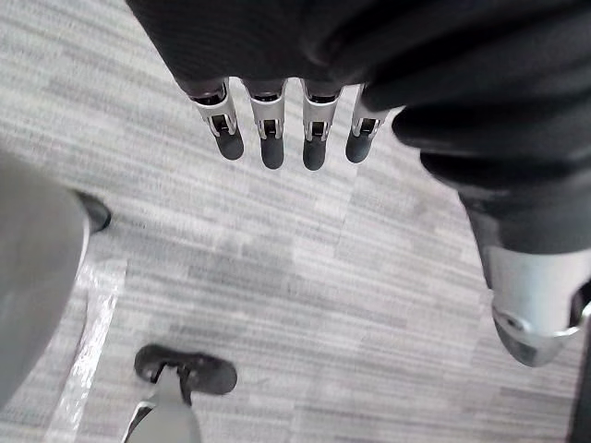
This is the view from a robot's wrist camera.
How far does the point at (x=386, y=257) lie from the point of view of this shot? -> About 644 millimetres
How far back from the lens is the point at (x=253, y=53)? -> About 75 millimetres
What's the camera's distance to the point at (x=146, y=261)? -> About 527 millimetres
